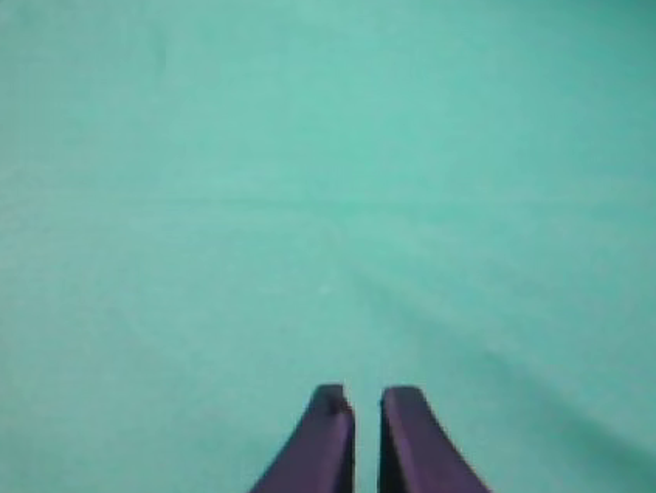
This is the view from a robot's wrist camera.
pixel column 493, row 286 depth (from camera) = 34.8 cm
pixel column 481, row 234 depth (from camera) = 37.5 cm
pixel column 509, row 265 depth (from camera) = 35.7 cm
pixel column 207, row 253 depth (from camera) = 36.9 cm
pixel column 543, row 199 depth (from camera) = 39.5 cm
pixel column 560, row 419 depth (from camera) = 29.2 cm
